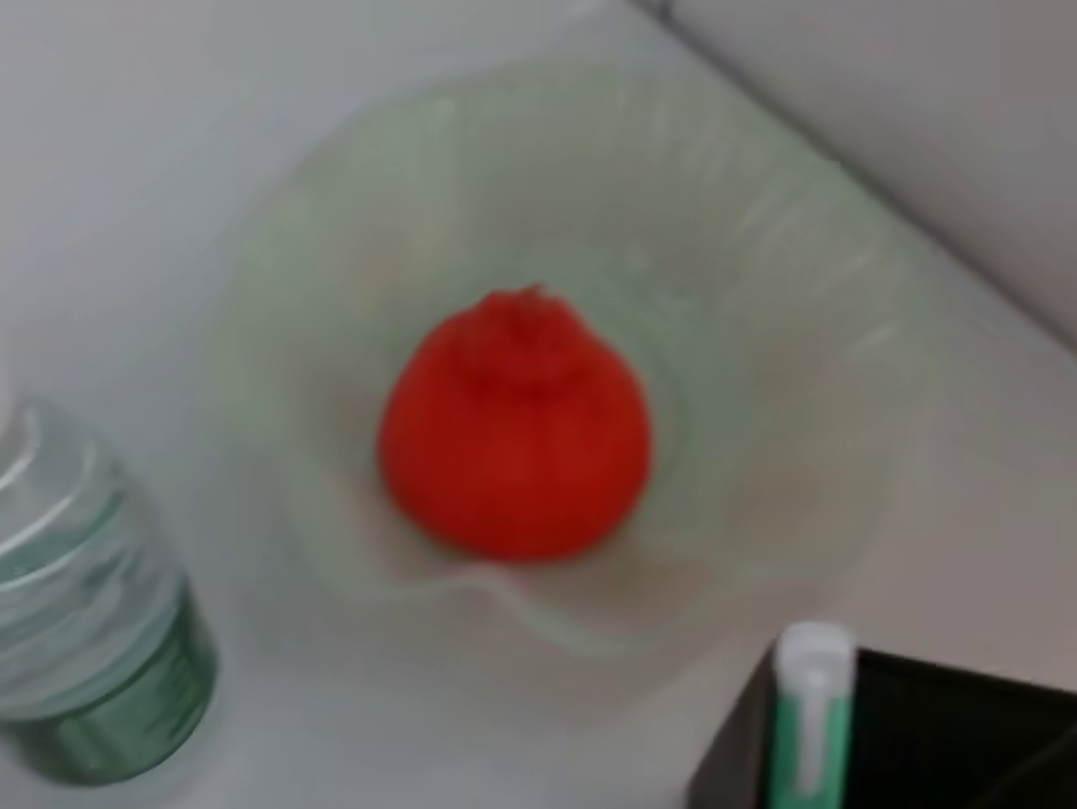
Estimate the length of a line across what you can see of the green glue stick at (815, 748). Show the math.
True size ≈ 1.5 cm
Edges: (774, 746), (847, 750)
Size in pixels = √((847 - 774)² + (750 - 746)²) = 73 px
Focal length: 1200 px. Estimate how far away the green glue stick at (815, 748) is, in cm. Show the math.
Depth = focal length · true size / size in pixels = 1200 · 1.5 / 73 = 24.7 cm
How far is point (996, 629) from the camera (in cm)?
37.9
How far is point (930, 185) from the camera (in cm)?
45.5
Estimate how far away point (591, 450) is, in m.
0.351
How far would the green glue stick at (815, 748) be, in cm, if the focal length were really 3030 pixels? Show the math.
Depth = focal length · true size / size in pixels = 3030 · 1.5 / 73 = 62.3 cm
